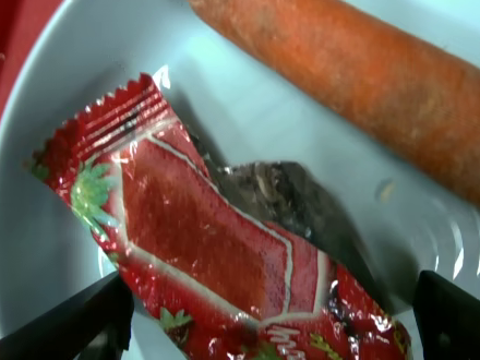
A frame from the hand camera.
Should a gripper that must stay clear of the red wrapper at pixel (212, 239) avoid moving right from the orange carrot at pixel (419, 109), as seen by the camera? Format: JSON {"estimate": "no"}
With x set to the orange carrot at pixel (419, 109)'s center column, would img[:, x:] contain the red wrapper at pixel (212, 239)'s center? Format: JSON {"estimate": "no"}
